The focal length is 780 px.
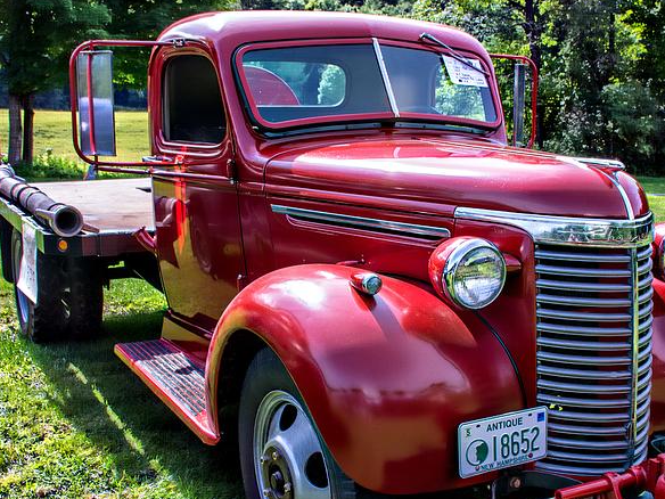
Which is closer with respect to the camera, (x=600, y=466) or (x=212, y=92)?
(x=600, y=466)

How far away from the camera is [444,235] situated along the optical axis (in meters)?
2.79

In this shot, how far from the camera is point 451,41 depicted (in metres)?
4.23

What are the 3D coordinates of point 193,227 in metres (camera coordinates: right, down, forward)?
(-0.73, -0.12, 4.19)

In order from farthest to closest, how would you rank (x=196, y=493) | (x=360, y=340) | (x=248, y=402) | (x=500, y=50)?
1. (x=500, y=50)
2. (x=196, y=493)
3. (x=248, y=402)
4. (x=360, y=340)

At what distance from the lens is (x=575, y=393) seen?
2539 mm

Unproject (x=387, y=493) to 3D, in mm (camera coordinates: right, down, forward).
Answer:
(169, 747, 2351)

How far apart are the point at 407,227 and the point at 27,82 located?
20219mm

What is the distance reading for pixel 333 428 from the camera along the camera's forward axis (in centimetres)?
235

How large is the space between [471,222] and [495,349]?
17.9 inches

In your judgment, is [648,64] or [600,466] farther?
[648,64]

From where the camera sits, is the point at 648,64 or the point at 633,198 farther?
the point at 648,64

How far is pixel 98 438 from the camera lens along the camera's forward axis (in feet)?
13.7

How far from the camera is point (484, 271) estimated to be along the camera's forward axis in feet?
8.22

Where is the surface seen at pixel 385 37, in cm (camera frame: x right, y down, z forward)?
(27, -106, 393)

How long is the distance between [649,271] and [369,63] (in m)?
1.79

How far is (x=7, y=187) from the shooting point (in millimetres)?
5968

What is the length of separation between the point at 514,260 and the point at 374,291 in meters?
0.48

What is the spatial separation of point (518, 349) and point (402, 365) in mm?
454

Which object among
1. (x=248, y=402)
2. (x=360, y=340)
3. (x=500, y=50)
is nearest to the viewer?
(x=360, y=340)

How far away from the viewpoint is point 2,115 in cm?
4596

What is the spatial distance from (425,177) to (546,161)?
0.45 m

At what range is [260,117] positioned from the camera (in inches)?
145
